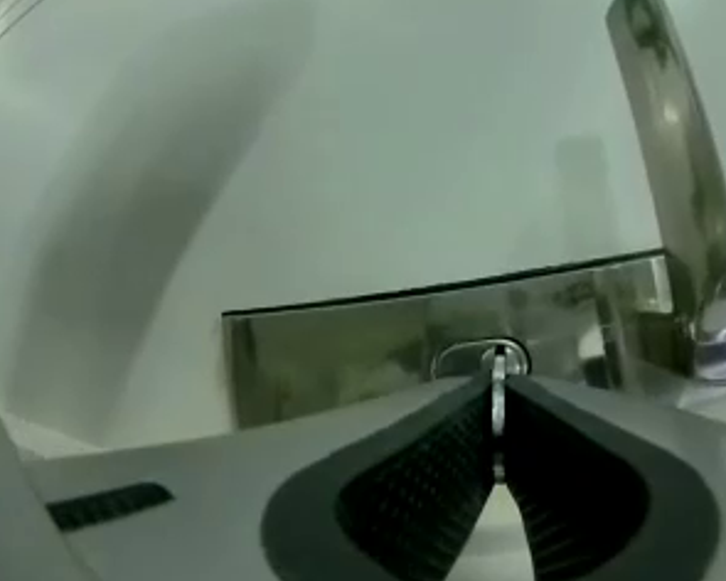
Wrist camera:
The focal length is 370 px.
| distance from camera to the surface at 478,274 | 16.6 centimeters |
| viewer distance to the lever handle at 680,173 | 7.8 centimeters |
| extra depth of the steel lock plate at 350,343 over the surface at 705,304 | 10.6 centimeters |
